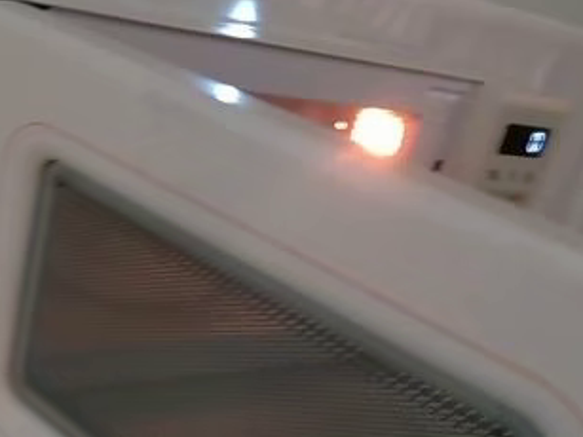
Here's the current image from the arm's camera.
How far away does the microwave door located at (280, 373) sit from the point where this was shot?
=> The scene depth at the microwave door located at (280, 373) is 284 millimetres.
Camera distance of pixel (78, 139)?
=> In camera coordinates, pixel (78, 139) has a depth of 314 millimetres.
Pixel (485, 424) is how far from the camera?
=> The depth of pixel (485, 424) is 243 millimetres.
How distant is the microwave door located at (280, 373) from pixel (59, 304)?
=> The 3D distance between pixel (59, 304) and the microwave door located at (280, 373) comes to 125 millimetres.
